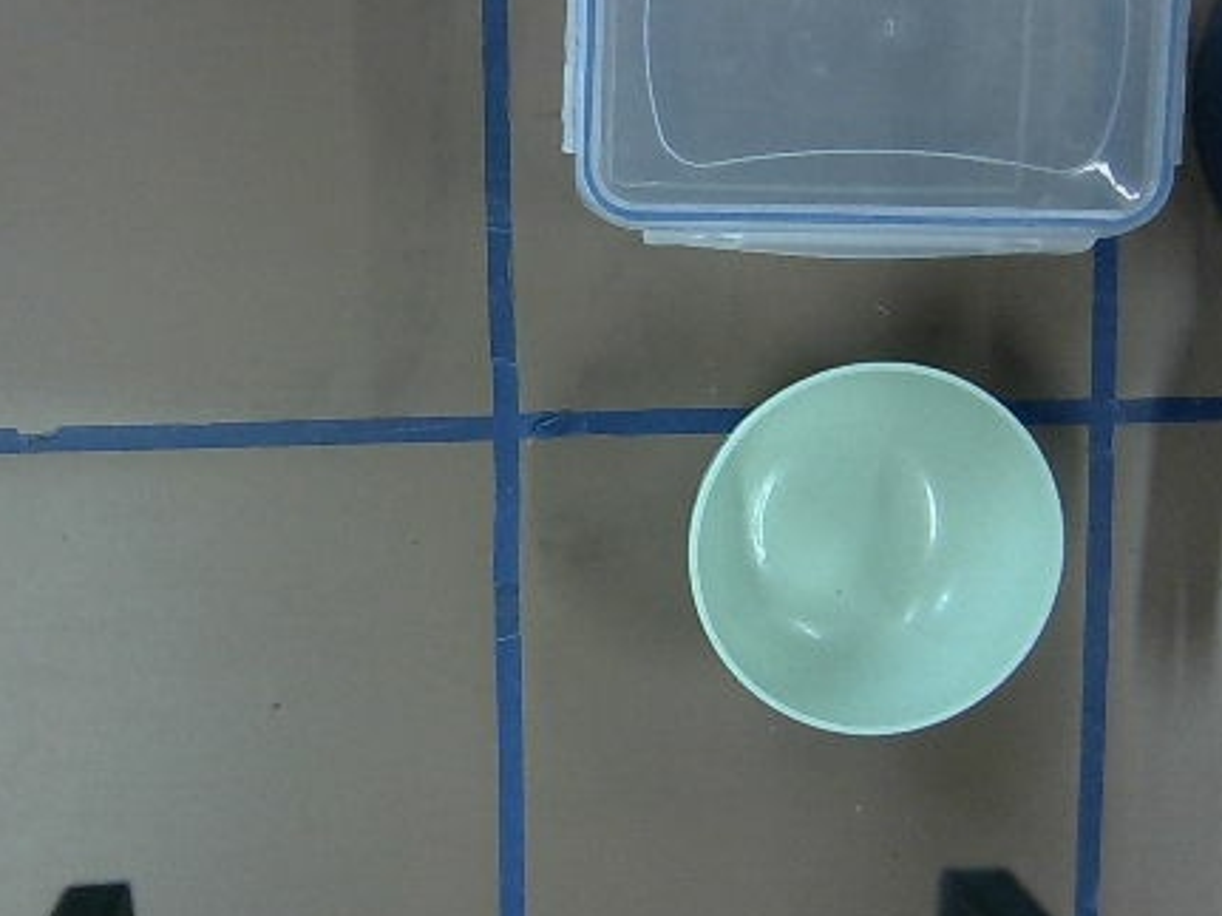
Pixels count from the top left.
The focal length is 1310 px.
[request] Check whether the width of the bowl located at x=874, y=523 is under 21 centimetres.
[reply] yes
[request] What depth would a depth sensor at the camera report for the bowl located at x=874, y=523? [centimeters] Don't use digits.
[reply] fifty-two centimetres
